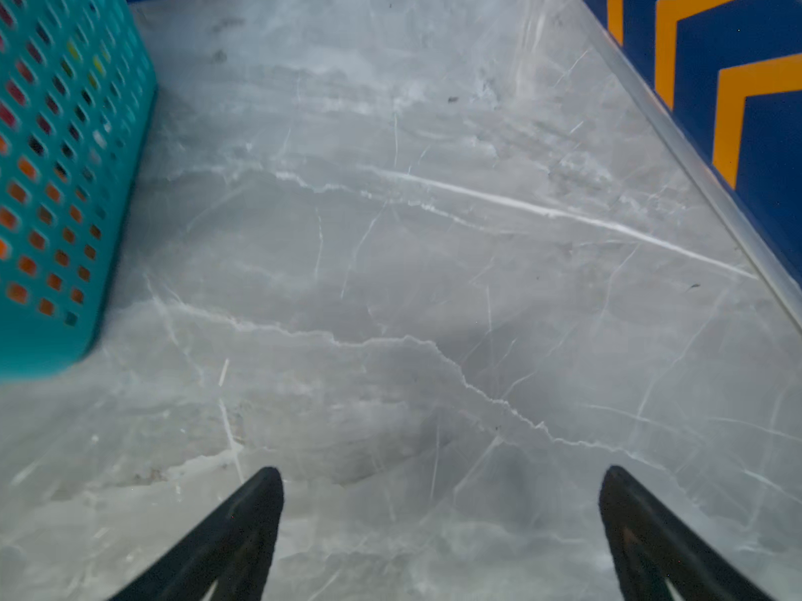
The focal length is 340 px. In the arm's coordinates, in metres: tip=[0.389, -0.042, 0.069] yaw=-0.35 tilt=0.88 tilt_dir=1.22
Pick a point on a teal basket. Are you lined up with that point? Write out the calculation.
Teal basket: at (62, 71)
Going straight down, the gripper lands at: (437, 470)
Offset right in the image ≈ -0.161 m
Offset up in the image ≈ 0.149 m
Image right, in the arm's axes = (cos(yaw), sin(yaw)) = (cos(-0.35), sin(-0.35)) = (0.939, -0.343)
Image up, in the arm's axes = (-sin(yaw), cos(yaw)) = (0.343, 0.939)
Move = offset right * image right + offset up * image up = -0.161 * (0.939, -0.343) + 0.149 * (0.343, 0.939) = (-0.100, 0.195) m
New position = tip + move = (0.389, -0.042) + (-0.100, 0.195) = (0.289, 0.153) m
Distance to move = sqrt((-0.100)^2 + 0.195^2) = 0.219 m
Lined up (within 0.02 m)? 0.219 >= 0.02, so no
